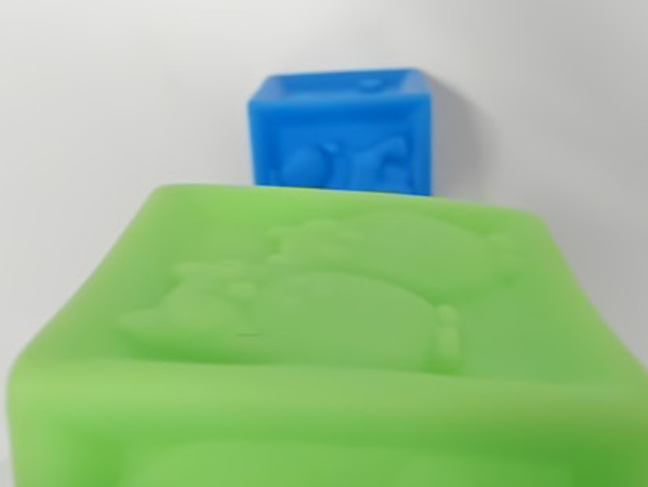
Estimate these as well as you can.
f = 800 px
[INFO] nearest to cam (the surface at (531, 188)|the surface at (416, 146)): The surface at (416, 146).
[INFO] nearest to cam (the surface at (406, 106)|the surface at (301, 41)): The surface at (406, 106).
[INFO] camera-to-surface at (206, 171) distance: 296 mm.
[INFO] the surface at (615, 244) ↔ the surface at (206, 171) distance: 155 mm.
[INFO] the surface at (615, 244) z distance from camera: 298 mm.
